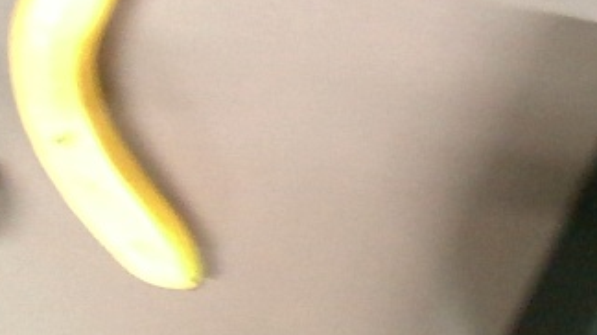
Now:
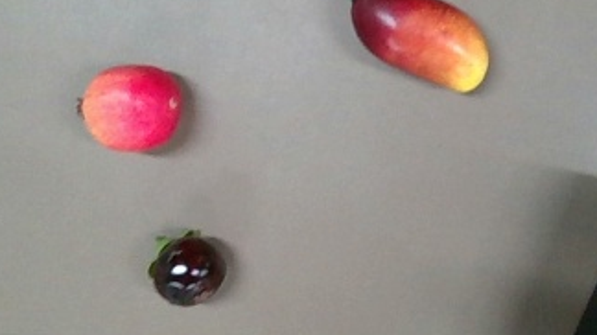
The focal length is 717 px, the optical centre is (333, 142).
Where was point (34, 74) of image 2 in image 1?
out of view
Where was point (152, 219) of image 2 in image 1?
out of view
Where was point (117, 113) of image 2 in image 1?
out of view
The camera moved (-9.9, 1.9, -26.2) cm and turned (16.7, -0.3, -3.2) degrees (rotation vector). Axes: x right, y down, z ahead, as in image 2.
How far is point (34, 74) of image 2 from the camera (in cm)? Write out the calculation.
In image 1: out of view, so can't triangulate
Depth ≈ 64.6 cm
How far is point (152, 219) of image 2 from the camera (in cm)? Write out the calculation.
In image 1: out of view, so can't triangulate
Depth ≈ 64.4 cm
